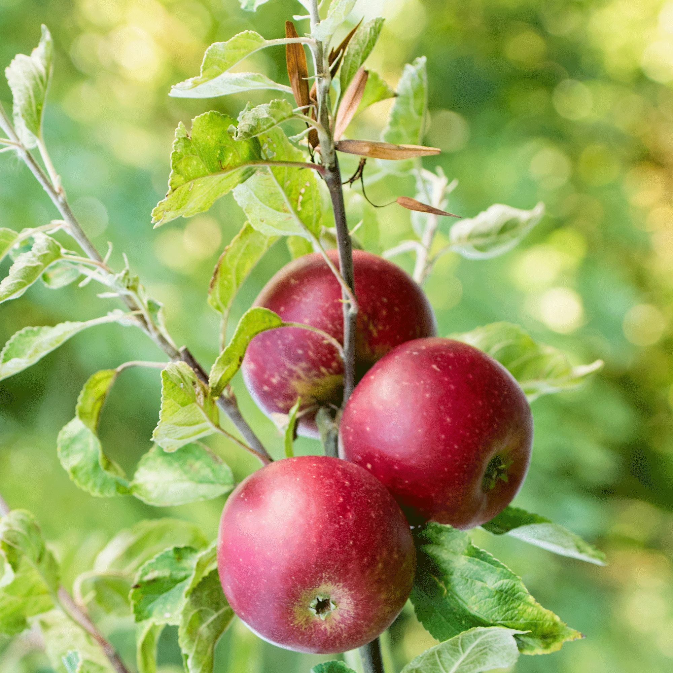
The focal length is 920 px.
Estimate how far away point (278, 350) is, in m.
0.400
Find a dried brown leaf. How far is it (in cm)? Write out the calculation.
Position in the image: (384, 149)
Edge pixels: (335, 145), (438, 153)
Size in pixels = √((438 - 335)² + (153 - 145)²) = 103 px
Real size ≈ 3.6 cm
Distance = focal length × real size / size in pixels = 920 × 3.6 / 103 = 32.2 cm
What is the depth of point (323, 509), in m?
0.324
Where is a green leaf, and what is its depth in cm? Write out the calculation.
Position in the image: (476, 593)
Edge pixels: (417, 557), (561, 643)
Size in pixels = √((561 - 417)² + (643 - 557)²) = 168 px
Real size ≈ 6.1 cm
Distance = focal length × real size / size in pixels = 920 × 6.1 / 168 = 33.4 cm
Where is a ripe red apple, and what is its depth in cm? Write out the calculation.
Position in the image: (314, 555)
Edge pixels: (241, 482), (388, 625)
Size in pixels = √((388 - 241)² + (625 - 482)²) = 205 px
Real size ≈ 7.3 cm
Distance = focal length × real size / size in pixels = 920 × 7.3 / 205 = 32.8 cm
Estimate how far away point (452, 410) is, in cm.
35.1
